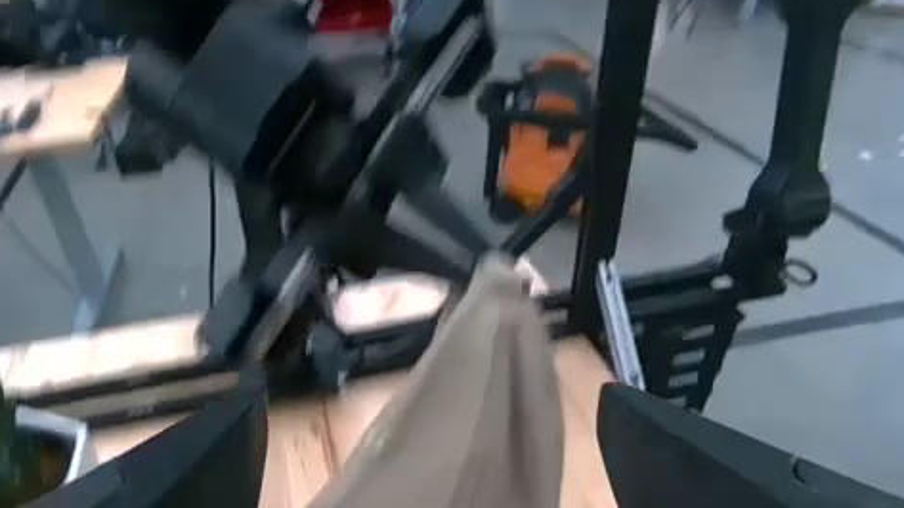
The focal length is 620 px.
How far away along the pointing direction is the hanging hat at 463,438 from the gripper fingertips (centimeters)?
8.6 centimeters.

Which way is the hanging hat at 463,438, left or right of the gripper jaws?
Right.

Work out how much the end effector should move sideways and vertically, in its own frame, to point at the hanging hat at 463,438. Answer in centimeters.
Right: 1.7 centimeters / down: 5.8 centimeters.

